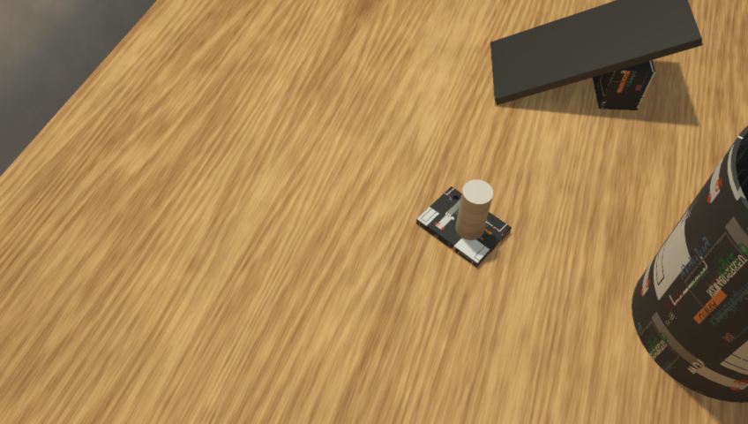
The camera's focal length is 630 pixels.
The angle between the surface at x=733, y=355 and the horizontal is 90°.
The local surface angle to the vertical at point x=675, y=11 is 63°.
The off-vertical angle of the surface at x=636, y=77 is 0°.
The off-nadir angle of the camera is 35°.
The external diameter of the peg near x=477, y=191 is 2.6 centimeters.
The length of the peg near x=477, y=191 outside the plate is 5.5 centimeters.
